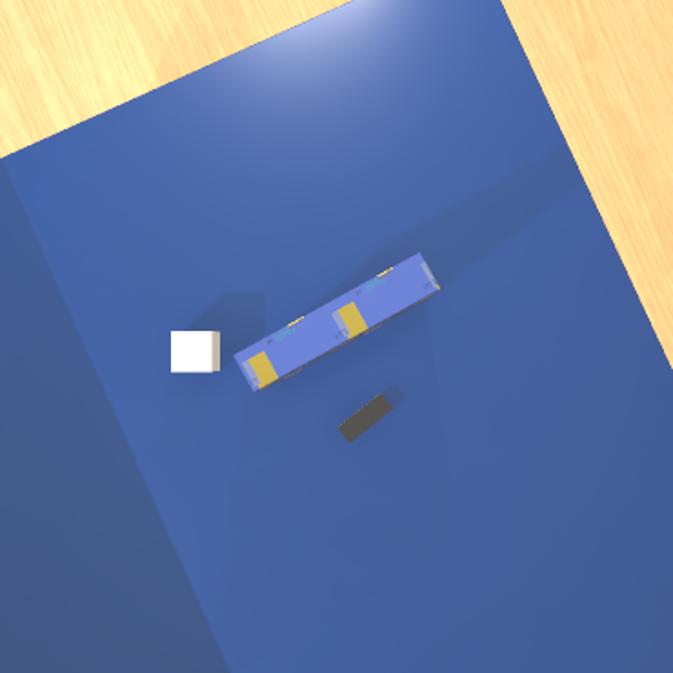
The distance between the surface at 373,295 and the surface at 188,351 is 21.8 cm.
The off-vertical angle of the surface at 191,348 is 90°.
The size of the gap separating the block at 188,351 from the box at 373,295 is 3.7 cm.
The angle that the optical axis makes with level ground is 87°.
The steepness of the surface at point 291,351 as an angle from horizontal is 0°.
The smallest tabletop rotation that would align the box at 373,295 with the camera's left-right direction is 29°.
